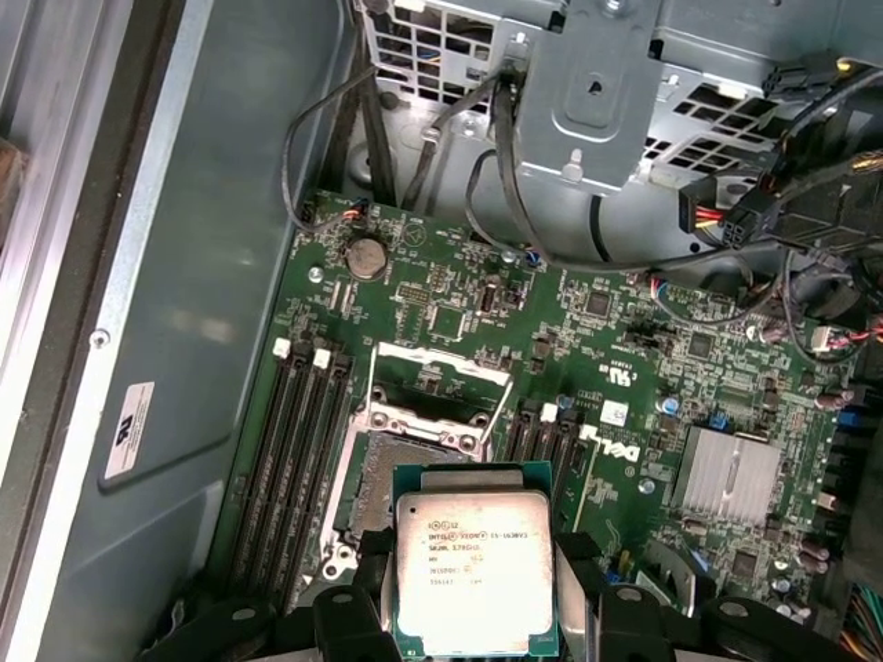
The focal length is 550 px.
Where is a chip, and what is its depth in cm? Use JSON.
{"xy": [700, 344], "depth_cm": 28.6}
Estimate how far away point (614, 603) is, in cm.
10.6
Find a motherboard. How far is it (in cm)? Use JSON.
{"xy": [421, 345], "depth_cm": 28.4}
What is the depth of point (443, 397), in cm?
28.4
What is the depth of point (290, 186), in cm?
26.4
